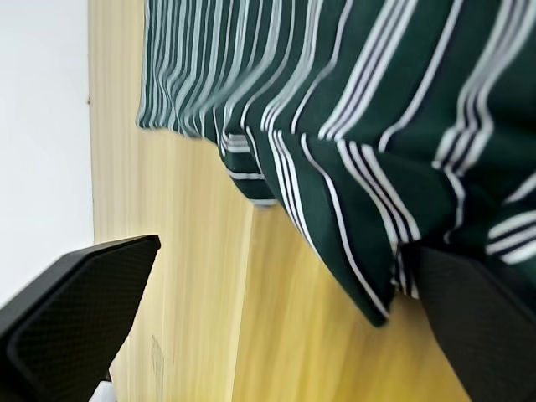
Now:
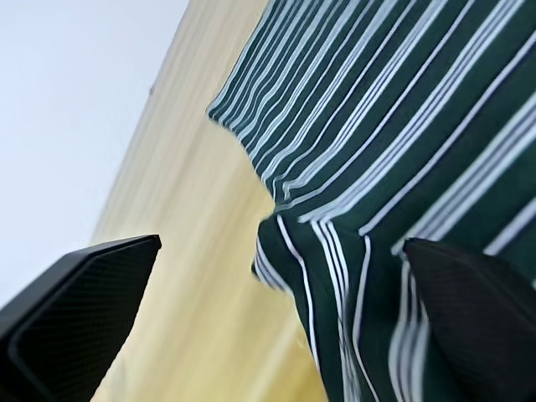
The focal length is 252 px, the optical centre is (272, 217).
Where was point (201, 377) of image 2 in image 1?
[206, 327]
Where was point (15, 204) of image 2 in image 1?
[3, 257]
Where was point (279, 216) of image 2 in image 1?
moved
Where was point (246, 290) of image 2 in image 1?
[215, 247]
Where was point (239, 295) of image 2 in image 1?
[212, 254]
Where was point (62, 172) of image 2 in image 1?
[32, 212]
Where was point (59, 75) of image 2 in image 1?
out of view
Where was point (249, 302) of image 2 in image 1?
[220, 256]
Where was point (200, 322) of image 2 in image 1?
[192, 288]
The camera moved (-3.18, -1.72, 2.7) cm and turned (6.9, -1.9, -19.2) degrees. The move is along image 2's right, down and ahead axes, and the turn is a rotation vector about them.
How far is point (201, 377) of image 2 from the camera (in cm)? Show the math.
Match in image 1: (206, 327)
Lens distortion: small
With the camera's turn undone = (206, 327) rotated by (-6.9, 1.9, 19.2) degrees = (172, 335)
Disparity in y = 335 - 377 = -42 px
Pixels from centre = 335 - 217 = 118 px
Depth = (focal length * move down - pixels from centre * move ahead) / disparity = (252 * (-1.72) - 118 * 2.7) / (-42) = (-433.44 - 318.6) / (-42) = -752.04 / (-42) = 17.9 cm
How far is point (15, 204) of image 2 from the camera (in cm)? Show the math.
Match in image 1: (3, 257)
Lens distortion: small
With the camera's turn undone = (3, 257) rotated by (-6.9, 1.9, 19.2) degrees = (16, 198)
Disparity in y = 198 - 204 = -6 px, too small to triangulate
Depth ~ 63.6 cm
